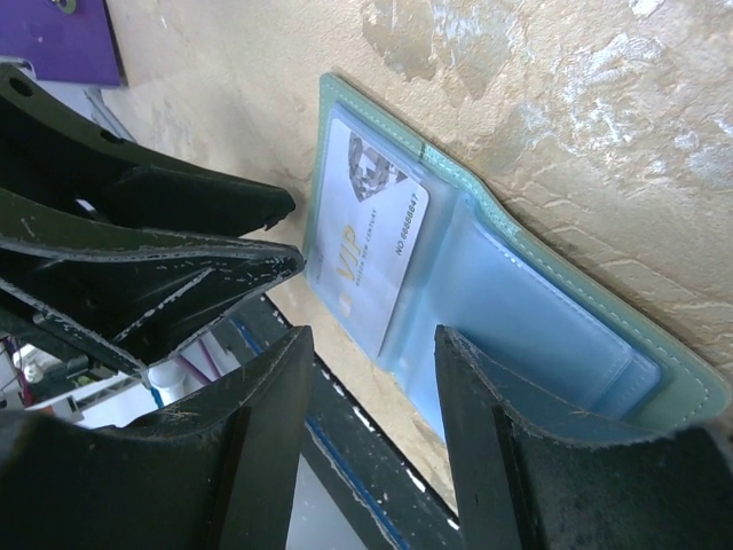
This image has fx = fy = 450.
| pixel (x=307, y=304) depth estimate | 26 centimetres. |
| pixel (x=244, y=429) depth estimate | 8 centimetres. |
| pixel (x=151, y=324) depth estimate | 19 centimetres. |
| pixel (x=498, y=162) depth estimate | 13 centimetres. |
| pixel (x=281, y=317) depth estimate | 30 centimetres. |
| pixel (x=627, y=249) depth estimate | 10 centimetres. |
